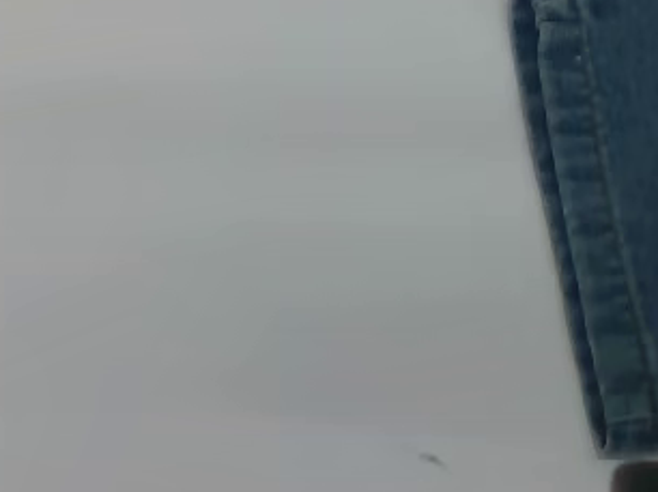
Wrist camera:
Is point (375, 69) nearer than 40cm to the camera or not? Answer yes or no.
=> No
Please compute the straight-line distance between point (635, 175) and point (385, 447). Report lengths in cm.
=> 13.2
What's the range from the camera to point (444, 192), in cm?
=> 46.7
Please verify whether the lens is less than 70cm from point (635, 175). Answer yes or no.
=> Yes
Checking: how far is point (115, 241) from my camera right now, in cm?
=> 46.9
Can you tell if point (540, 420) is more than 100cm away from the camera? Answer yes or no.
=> No
